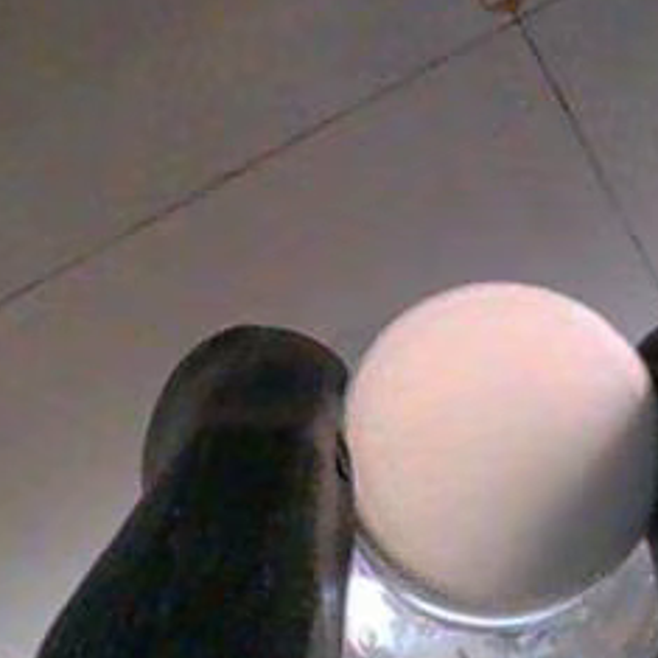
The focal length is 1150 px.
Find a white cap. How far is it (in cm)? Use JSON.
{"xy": [499, 401], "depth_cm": 9.1}
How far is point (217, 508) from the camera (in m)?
0.070
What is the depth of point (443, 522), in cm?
8.8
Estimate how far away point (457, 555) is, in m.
0.087
